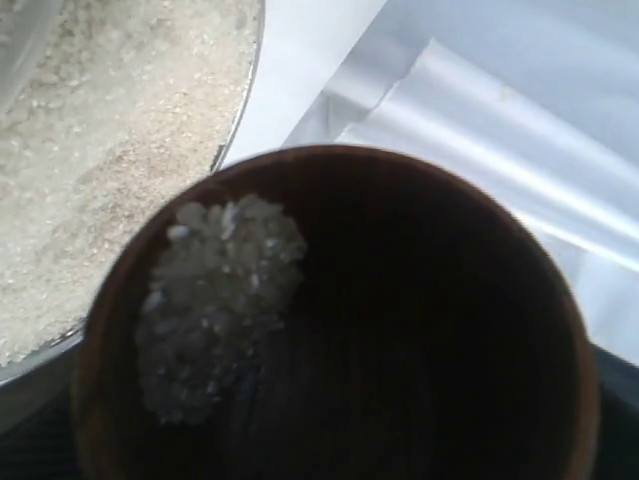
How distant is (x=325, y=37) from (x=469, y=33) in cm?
59.3

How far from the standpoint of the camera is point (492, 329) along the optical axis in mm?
95

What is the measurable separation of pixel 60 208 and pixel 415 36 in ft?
2.970

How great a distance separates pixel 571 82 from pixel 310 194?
3.835 ft

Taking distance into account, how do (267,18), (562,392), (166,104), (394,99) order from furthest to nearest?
1. (394,99)
2. (267,18)
3. (166,104)
4. (562,392)

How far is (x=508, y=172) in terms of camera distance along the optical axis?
0.988 m

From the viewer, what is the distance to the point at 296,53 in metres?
0.492

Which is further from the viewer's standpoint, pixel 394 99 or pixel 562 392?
pixel 394 99

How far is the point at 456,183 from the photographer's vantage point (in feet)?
0.302

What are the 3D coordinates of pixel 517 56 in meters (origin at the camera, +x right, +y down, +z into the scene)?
(0.425, -0.350, 1.062)

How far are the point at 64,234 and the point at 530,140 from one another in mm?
962

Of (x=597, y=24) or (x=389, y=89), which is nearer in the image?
(x=389, y=89)

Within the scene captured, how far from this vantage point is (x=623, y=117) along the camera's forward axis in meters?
1.107

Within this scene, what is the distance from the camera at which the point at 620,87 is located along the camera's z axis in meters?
1.127

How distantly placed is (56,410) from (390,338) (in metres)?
0.077

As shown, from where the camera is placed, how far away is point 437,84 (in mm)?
971

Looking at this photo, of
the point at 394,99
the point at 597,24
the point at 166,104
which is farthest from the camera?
the point at 597,24

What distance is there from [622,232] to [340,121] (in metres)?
0.670

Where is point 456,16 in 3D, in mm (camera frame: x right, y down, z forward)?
(287, -425, 1035)

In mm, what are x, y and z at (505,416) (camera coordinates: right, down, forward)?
(33, 35, 88)

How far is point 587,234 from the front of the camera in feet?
3.503

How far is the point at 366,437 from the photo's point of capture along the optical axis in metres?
0.115

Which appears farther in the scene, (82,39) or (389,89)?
(389,89)
